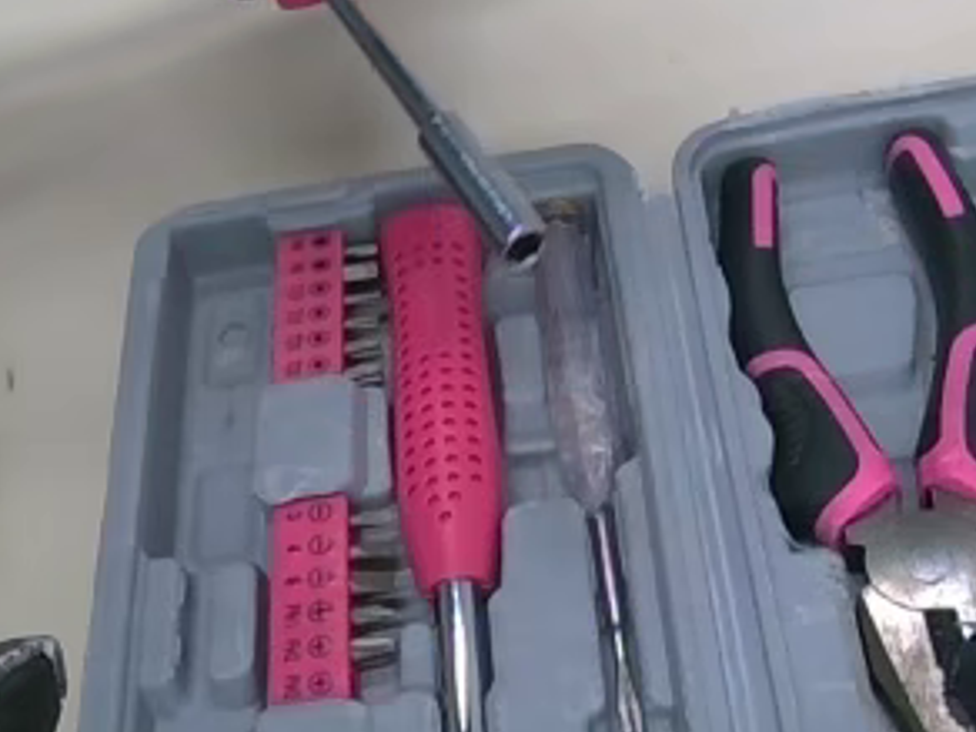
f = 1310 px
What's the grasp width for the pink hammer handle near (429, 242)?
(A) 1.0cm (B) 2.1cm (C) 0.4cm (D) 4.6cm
B
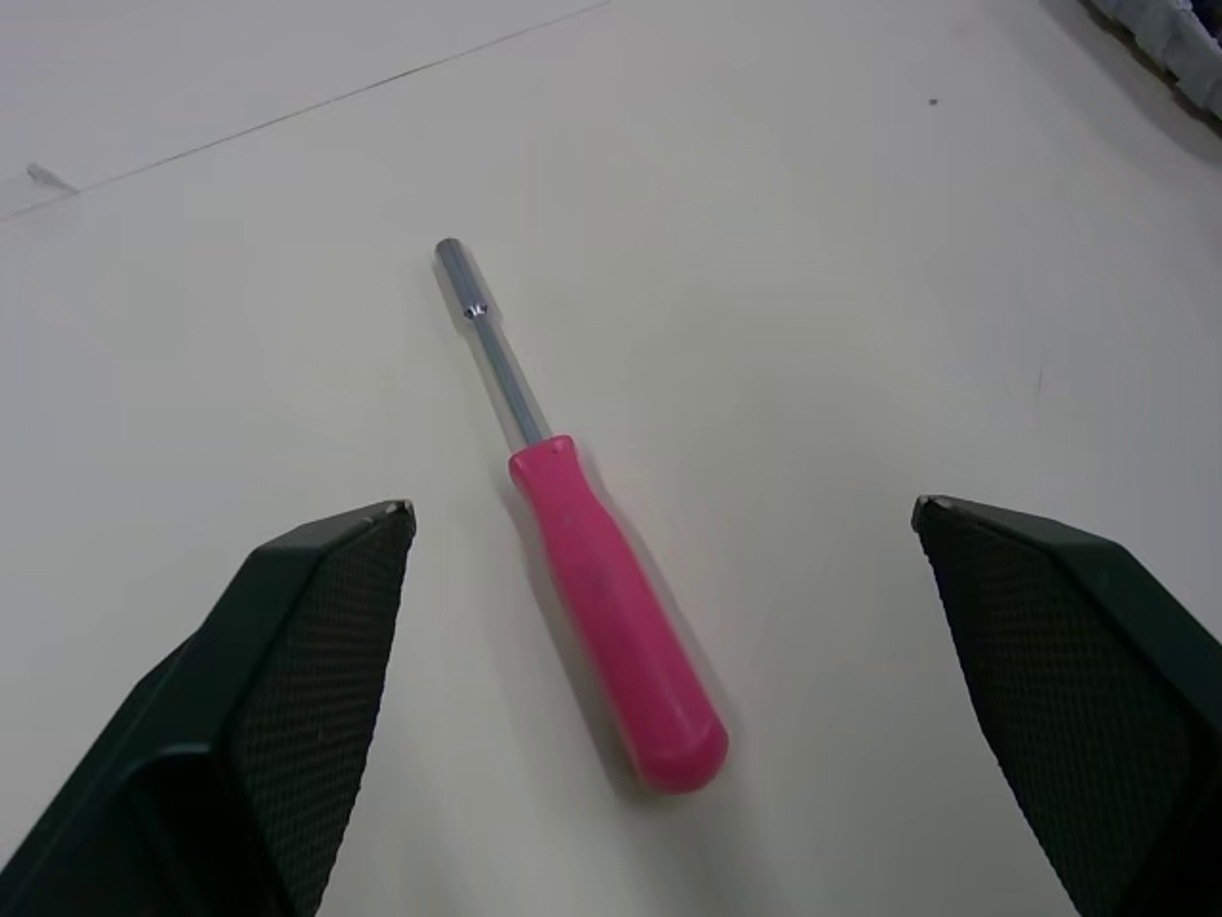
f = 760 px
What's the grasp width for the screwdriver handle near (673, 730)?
1.9cm.
